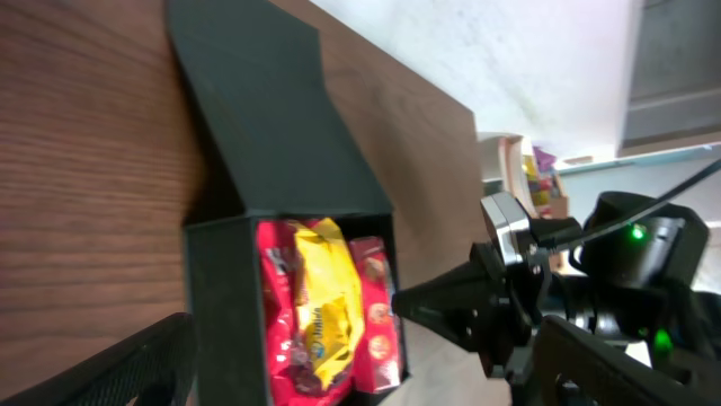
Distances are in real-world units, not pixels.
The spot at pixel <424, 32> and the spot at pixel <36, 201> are 557 mm apart.
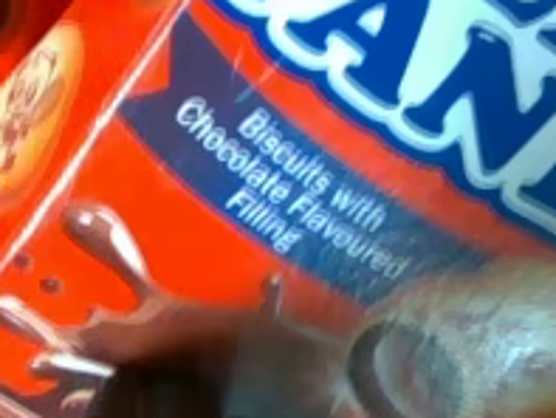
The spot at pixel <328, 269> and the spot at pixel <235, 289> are 9 mm apart.
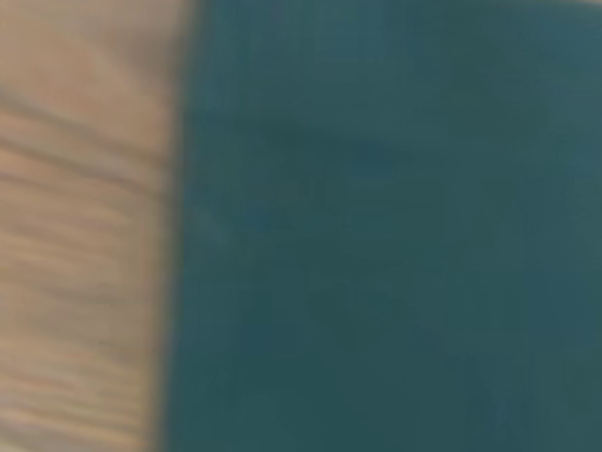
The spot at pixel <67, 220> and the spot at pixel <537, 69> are 203 mm apart.
